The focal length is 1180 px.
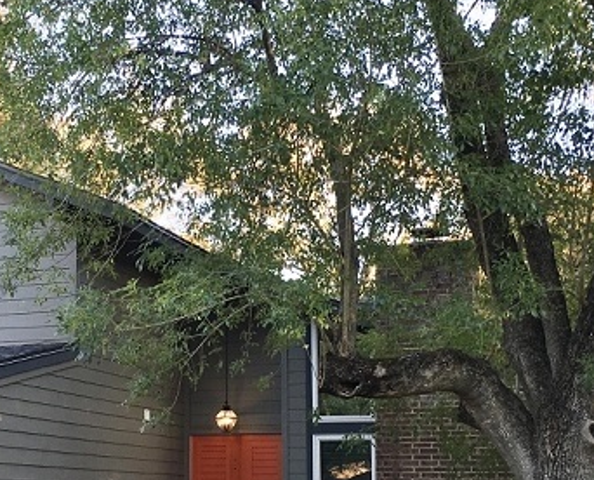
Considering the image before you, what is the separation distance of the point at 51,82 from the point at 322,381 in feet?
10.7

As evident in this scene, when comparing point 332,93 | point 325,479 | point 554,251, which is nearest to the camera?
point 332,93

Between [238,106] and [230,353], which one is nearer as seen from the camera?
[238,106]

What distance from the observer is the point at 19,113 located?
9682 millimetres

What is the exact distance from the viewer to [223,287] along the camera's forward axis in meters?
8.75

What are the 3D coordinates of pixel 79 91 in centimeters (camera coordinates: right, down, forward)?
(-178, -122, 960)

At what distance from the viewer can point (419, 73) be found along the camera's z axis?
8.88 meters

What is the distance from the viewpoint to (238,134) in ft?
30.7

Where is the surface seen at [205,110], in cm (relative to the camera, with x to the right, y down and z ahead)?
(-73, -103, 940)

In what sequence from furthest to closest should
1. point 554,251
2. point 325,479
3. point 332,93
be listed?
point 325,479 → point 554,251 → point 332,93

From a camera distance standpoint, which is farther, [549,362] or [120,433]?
[120,433]

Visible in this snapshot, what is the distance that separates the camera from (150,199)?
32.6 ft

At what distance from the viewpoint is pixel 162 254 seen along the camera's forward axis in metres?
9.95

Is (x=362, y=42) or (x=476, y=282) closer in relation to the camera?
(x=362, y=42)

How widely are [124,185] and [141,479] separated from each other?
5952mm

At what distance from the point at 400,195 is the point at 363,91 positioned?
1.04 meters

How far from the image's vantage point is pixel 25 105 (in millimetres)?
9626

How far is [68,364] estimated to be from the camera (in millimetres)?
12810

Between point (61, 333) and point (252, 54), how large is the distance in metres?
3.52

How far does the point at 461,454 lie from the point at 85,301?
496cm

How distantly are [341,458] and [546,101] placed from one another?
594 cm

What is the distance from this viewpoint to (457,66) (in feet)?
30.6

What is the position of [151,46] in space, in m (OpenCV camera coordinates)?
(-1.19, -1.59, 9.67)
